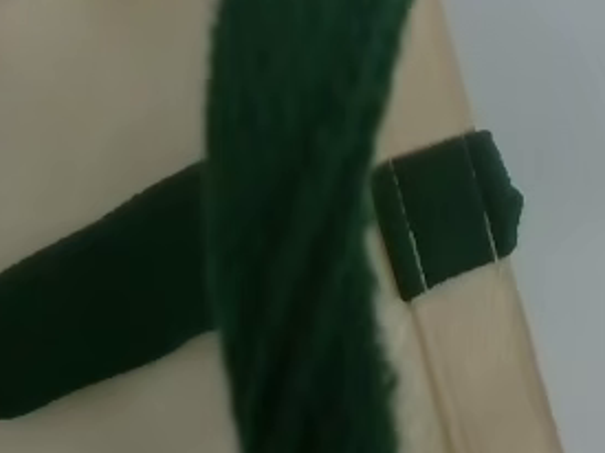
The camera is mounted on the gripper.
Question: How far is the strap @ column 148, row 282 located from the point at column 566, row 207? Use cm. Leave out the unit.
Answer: 14.1

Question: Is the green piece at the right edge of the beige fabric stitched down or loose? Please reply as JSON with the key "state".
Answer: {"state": "stitched down"}

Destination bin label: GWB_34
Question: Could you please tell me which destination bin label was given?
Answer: GWB_34

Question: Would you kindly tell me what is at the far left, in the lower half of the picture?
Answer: It is a dark green strip of fabric.

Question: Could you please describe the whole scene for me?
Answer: This is a close-up of beige fabric with dark green bands of material on it. One blurry green band runs from top to bottom in front, and another passes behind it at a slant. A plain pale grey surface shows along the right side.

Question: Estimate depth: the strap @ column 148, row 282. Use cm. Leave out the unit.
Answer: 39.1

